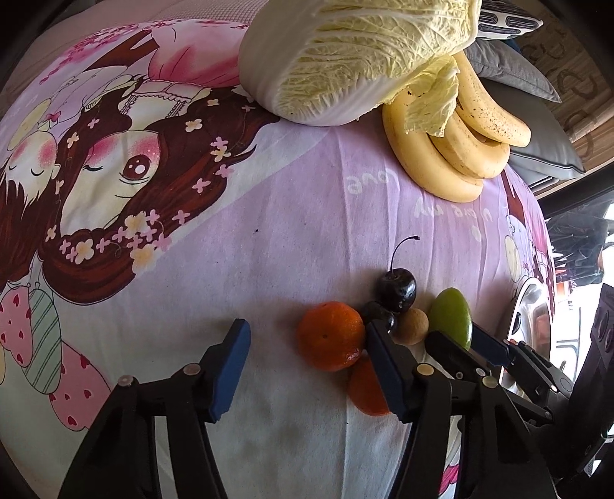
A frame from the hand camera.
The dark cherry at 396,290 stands 1.6 centimetres high.
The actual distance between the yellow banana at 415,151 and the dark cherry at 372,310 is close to 13.0 centimetres.
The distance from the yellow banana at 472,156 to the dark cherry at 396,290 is 13.9 centimetres.
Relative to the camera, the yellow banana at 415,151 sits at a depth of 15.8 centimetres.
